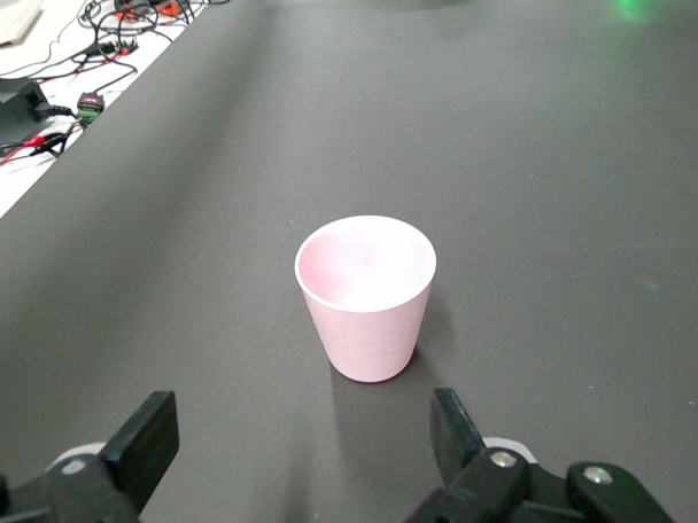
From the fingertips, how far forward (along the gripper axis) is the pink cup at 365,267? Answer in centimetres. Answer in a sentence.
The approach-axis offset between the TCP and the pink cup at 365,267 is 12 cm.

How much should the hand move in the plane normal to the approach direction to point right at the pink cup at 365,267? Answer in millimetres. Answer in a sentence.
In the end effector's frame, pointing the fingers straight at the pink cup at 365,267 calls for a shift of 30 mm to the right and 42 mm up.

